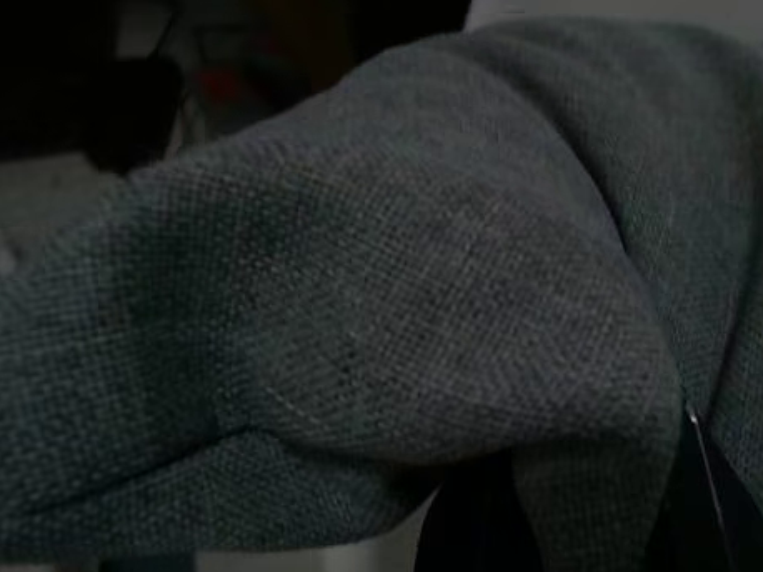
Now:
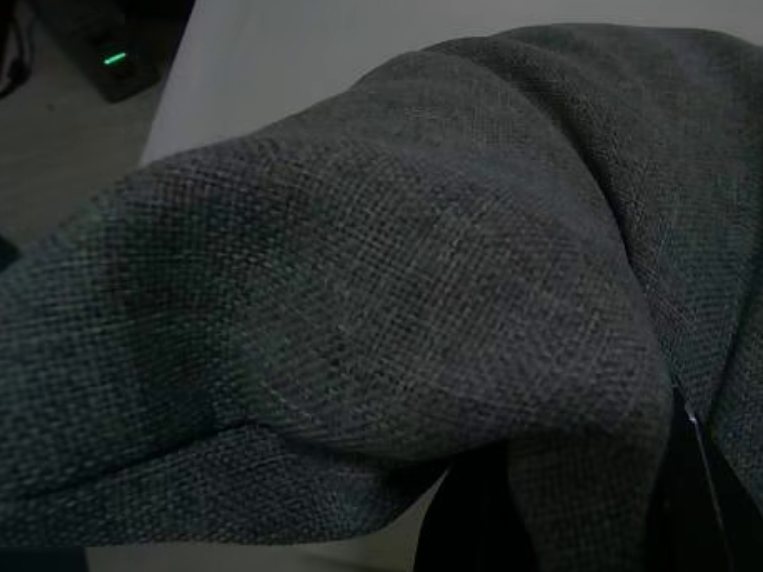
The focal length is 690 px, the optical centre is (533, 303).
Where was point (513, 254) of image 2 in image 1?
moved
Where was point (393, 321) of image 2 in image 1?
moved
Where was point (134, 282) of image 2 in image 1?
on the gripper
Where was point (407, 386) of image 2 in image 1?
moved
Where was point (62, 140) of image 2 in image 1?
hidden
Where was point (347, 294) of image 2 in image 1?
moved
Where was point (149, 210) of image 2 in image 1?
on the gripper
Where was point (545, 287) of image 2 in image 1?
moved
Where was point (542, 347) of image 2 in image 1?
moved
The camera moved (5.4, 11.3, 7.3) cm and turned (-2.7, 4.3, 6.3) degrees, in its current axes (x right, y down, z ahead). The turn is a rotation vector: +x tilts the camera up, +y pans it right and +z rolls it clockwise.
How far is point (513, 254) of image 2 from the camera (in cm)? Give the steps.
Match in image 1: it moved, so can't triangulate
Estimated depth ≈ 6.5 cm
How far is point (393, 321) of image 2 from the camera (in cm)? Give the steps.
Match in image 1: it moved, so can't triangulate
Estimated depth ≈ 6.2 cm
